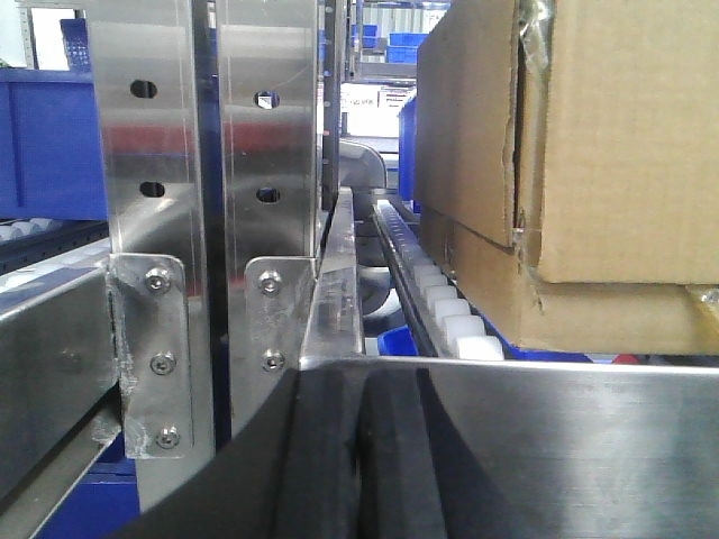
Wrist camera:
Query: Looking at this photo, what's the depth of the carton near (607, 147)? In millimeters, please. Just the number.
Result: 237
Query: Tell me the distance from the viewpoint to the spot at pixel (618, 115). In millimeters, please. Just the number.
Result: 235
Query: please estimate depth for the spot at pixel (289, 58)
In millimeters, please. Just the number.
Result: 266
